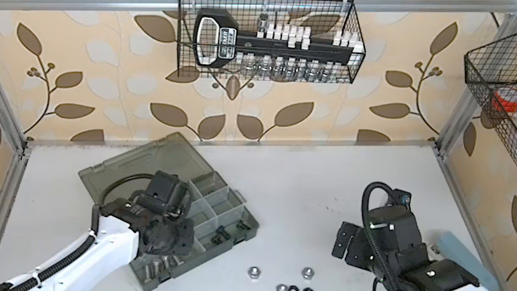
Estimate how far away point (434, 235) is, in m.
1.02
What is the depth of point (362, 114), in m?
1.18
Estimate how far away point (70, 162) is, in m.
1.19
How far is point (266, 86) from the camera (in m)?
1.12
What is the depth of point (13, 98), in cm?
115.8
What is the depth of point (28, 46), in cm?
103.7
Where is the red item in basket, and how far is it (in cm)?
(506, 99), 88.9 cm
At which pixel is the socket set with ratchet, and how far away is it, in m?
(270, 50), 0.854 m
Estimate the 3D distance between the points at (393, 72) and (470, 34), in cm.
17.4
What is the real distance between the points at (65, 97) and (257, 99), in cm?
49.5
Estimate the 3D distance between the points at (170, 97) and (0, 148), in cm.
47.8
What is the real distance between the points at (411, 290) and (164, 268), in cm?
53.3
